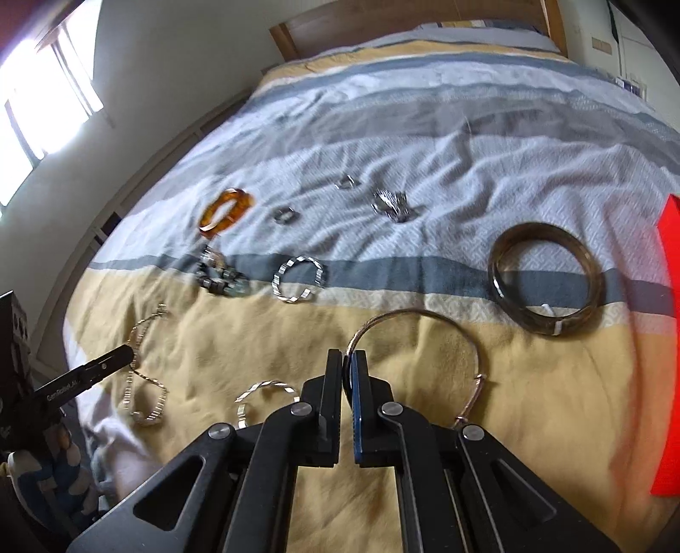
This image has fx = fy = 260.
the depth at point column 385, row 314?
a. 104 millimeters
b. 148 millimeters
b.
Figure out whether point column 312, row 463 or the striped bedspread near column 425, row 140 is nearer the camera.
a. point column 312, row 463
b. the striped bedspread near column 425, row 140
a.
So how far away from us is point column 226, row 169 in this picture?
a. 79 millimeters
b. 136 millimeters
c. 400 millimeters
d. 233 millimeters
c.
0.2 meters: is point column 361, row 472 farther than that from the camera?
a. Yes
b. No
b.
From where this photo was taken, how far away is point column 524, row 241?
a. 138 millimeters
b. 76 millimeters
a.
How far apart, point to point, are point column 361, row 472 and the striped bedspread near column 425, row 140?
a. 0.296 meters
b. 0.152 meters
a.
